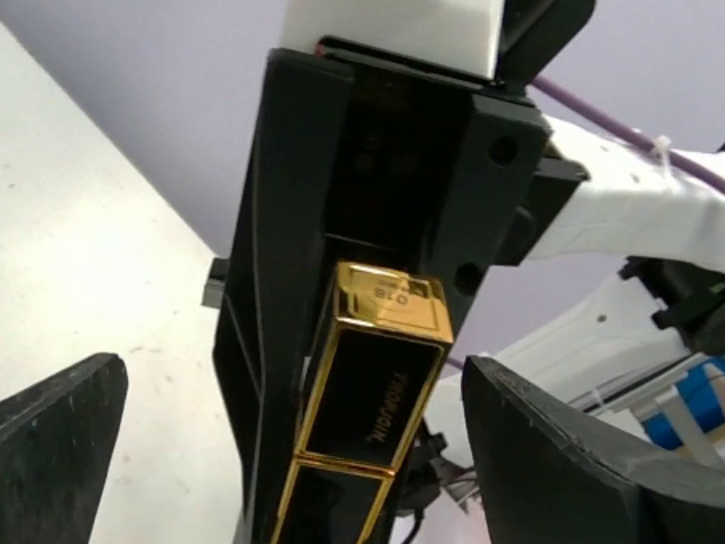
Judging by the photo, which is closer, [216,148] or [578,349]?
[578,349]

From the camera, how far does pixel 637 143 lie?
0.367 meters

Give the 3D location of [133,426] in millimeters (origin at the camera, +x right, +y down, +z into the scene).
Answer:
(-165, 111, 436)

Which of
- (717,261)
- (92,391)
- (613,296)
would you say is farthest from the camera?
(613,296)

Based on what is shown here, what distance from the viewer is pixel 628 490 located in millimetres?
72

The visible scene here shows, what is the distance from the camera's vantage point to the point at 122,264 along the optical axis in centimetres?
54.3

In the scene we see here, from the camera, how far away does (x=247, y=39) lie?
677 mm

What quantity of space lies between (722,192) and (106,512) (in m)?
0.409

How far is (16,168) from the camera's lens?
1.621 feet

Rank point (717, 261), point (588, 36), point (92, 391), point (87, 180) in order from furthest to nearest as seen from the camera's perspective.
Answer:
point (588, 36) > point (87, 180) > point (717, 261) > point (92, 391)

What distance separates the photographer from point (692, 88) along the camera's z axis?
70.3 cm

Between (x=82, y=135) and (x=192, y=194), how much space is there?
157 mm

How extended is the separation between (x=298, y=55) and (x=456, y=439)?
41.4cm

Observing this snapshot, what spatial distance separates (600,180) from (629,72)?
1.466 ft

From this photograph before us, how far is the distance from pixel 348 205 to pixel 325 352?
6.1 cm

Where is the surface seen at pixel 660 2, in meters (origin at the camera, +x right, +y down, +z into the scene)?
(0.300, -0.273, 0.668)

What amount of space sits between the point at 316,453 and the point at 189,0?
2.102ft

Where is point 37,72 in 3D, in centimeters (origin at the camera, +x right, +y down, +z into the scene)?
(-32.6, -20.0, 61.1)

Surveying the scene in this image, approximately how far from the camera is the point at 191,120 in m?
0.709

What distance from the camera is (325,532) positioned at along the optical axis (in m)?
0.147

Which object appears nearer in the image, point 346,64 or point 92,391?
point 92,391

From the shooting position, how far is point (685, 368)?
813 millimetres
